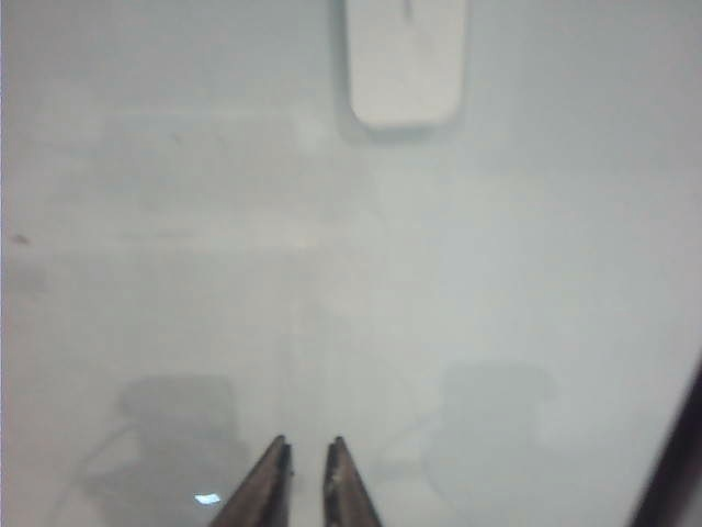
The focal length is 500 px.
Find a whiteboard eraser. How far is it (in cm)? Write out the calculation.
Position in the image: (405, 60)
Opposite edges: (344, 65), (464, 65)
Size in pixels = 464 − 344 = 120 px
Actual size ≈ 7.2 cm
Depth = focal length × actual size / size in pixels = 500 × 7.2 / 120 = 30.0 cm
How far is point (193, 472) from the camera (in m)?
0.46
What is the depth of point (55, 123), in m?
0.31
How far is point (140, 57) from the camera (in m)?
0.29
